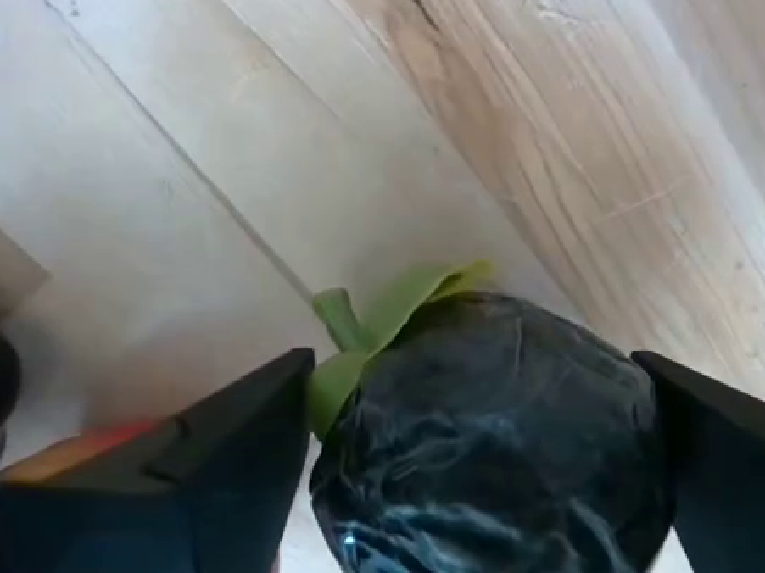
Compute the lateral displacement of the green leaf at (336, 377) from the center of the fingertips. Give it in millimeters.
left by 25
